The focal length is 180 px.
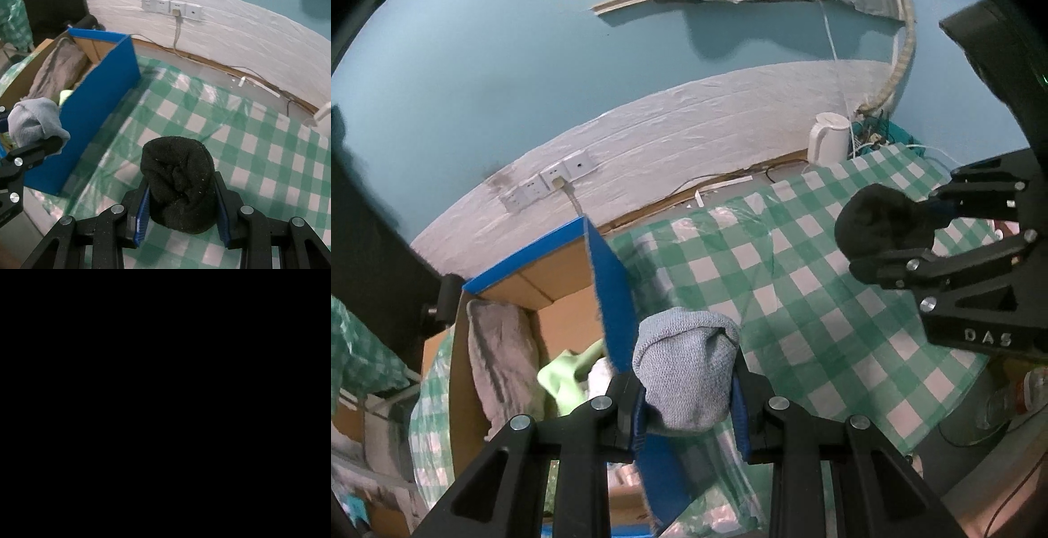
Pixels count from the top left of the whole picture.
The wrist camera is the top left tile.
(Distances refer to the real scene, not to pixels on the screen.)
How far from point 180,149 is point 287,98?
945 millimetres

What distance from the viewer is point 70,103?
223 millimetres

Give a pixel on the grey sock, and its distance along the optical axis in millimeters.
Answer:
[35, 122], 110 millimeters

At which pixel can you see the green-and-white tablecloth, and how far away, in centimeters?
(276,162), 28.1 centimeters

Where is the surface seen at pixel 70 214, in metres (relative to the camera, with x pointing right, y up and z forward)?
(-0.159, -0.130, 0.238)

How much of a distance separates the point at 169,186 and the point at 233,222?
4.1 centimetres

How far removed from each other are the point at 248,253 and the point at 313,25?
79.6 cm

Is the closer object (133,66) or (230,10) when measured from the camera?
(133,66)

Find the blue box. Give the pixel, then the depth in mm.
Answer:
[96,107], 282 mm

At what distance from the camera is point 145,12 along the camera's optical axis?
2.575 ft

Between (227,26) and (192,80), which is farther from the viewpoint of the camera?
(227,26)

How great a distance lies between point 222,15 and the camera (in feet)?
2.01

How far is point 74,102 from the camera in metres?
0.23

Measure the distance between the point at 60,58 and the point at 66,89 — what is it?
0.08m

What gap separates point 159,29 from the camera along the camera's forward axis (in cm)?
85.1

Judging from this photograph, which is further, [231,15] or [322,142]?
[231,15]

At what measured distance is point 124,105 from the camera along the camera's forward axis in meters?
0.33

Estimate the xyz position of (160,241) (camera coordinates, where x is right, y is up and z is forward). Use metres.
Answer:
(-0.012, -0.161, 0.231)

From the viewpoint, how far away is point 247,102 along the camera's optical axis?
0.32 metres

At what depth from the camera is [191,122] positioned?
0.32 m
